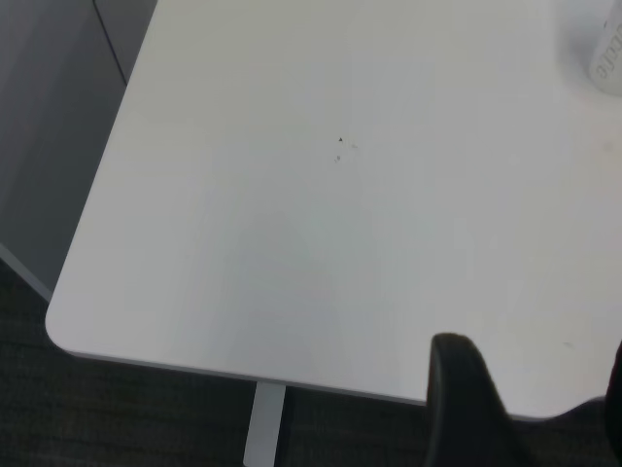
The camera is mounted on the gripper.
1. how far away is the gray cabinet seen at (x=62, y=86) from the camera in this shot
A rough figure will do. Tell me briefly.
95 cm.
